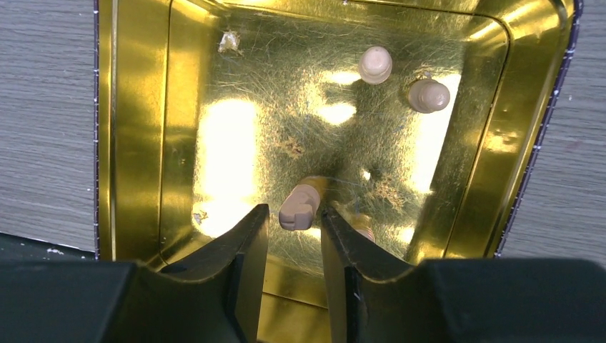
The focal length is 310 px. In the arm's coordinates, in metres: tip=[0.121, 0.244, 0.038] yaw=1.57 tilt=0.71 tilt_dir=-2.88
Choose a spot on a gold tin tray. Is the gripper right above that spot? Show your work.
Gold tin tray: at (245, 118)
Where the gripper would land: (292, 212)
Error right in the picture ≈ -0.033 m
Error up in the picture ≈ 0.044 m
Picture right, in the arm's axes = (cos(yaw), sin(yaw)) = (cos(1.57), sin(1.57)) = (0.001, 1.000)
Picture up, in the arm's axes = (-sin(yaw), cos(yaw)) = (-1.000, 0.001)
Move = error right × picture right + error up × picture up = -0.033 × (0.001, 1.000) + 0.044 × (-1.000, 0.001) = (-0.044, -0.033) m
New position = tip + move = (0.121, 0.244) + (-0.044, -0.033) = (0.077, 0.211) m
Distance to move = √((-0.044)² + (-0.033)²) = 0.055 m
Lined up (within 0.02 m)? 0.055 ≥ 0.02, so no
